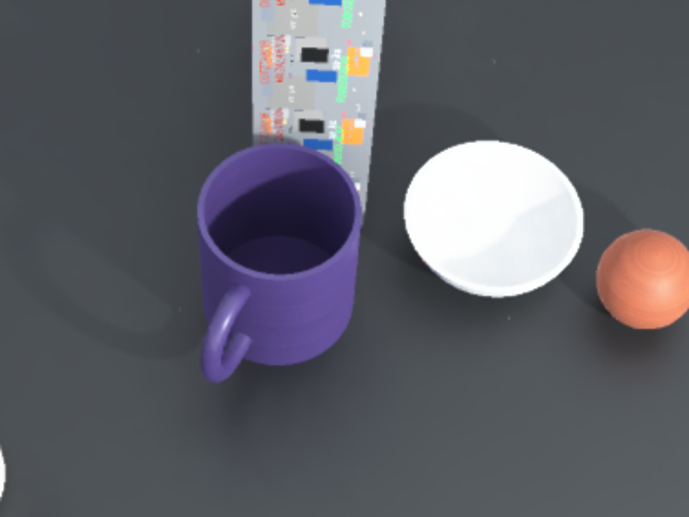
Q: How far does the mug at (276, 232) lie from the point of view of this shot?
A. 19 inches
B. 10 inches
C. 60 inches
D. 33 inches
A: D. 33 inches
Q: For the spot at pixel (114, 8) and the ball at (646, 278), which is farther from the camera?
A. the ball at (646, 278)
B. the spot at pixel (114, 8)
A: B. the spot at pixel (114, 8)
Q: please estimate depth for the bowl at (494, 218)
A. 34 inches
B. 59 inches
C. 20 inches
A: A. 34 inches
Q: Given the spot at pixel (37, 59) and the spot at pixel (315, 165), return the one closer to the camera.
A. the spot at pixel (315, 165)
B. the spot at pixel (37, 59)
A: A. the spot at pixel (315, 165)
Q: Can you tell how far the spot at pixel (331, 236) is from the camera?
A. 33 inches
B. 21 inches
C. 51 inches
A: A. 33 inches
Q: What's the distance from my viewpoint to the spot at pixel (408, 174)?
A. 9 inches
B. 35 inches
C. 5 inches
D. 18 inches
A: B. 35 inches
